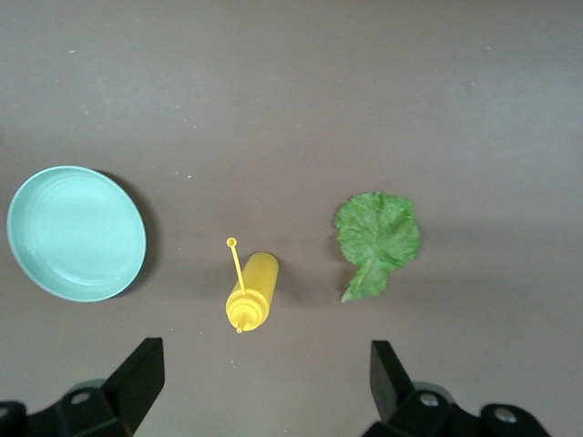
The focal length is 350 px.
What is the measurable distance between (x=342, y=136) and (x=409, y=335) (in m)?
0.31

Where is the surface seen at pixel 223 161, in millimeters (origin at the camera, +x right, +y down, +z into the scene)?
(-97, -81, 489)

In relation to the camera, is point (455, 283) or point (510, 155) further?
point (455, 283)

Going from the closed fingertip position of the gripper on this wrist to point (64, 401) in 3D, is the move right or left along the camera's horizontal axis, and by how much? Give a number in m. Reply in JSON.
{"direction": "left", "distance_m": 0.057}

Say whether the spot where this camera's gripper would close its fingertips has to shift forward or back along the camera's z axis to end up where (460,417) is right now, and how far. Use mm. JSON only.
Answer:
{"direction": "back", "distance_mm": 61}

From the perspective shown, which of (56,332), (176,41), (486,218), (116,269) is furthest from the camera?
(56,332)

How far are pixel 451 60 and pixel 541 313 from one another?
0.39m

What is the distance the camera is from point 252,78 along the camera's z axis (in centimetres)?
46.5

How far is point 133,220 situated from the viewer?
504 millimetres

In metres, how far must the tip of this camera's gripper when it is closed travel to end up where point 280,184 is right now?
0.35

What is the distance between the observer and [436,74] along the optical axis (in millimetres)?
455

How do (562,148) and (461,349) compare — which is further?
(461,349)

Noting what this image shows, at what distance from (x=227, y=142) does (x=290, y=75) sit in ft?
0.40

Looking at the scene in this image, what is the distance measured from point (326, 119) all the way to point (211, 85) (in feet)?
0.53

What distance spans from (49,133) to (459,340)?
26.35 inches

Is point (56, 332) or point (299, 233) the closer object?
point (299, 233)

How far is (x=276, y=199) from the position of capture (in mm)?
498

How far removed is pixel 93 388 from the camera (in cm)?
11.2

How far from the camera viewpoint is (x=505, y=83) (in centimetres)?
45.4

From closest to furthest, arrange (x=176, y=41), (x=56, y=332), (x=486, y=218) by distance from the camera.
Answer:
(x=176, y=41) < (x=486, y=218) < (x=56, y=332)

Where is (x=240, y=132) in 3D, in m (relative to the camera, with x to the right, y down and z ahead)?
(-0.072, -0.119, 0.480)

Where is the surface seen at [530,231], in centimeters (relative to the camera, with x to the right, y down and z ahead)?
(33.4, 1.7, 49.2)

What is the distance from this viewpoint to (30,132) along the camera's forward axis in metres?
0.49

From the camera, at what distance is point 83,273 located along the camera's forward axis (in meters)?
0.53

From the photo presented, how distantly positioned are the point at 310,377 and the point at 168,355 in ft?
0.74

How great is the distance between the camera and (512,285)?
50.9cm

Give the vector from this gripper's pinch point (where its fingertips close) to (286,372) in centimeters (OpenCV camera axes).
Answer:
(-0.1, 18.2, 39.1)
